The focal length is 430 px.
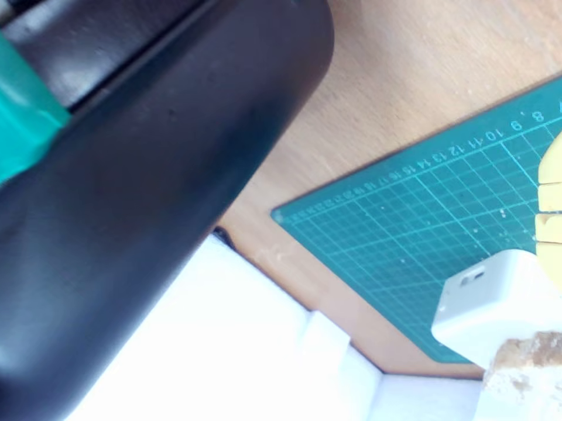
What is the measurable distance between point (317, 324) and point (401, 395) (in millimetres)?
170

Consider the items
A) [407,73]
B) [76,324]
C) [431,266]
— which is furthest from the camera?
[431,266]

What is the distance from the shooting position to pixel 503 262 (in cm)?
36.7

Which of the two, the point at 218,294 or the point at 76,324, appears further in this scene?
the point at 218,294

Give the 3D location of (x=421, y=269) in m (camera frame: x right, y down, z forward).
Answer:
(0.149, 0.063, 0.453)

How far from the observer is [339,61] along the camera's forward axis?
1.048ft

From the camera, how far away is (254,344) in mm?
603

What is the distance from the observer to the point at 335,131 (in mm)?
370

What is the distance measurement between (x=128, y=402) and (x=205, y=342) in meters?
0.111

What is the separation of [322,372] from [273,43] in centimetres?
54.4

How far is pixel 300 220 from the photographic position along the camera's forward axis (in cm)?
49.1

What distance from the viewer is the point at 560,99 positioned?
0.261m

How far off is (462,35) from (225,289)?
17.39 inches

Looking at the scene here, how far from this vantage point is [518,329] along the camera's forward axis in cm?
34.6

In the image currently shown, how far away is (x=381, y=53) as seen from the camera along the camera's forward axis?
0.298 metres

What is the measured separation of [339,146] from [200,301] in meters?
0.310

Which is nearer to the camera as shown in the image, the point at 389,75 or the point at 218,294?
the point at 389,75

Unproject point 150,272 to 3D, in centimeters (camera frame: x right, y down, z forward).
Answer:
(-5.1, 2.4, 17.0)

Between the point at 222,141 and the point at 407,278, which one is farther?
the point at 407,278

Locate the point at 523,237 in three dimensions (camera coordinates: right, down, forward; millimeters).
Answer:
(201, 23, 355)

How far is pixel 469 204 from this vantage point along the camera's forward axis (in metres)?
0.355

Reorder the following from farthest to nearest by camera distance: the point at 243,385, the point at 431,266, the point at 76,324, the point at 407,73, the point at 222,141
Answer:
the point at 243,385 > the point at 431,266 > the point at 407,73 > the point at 222,141 > the point at 76,324

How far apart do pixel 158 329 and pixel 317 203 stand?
263mm
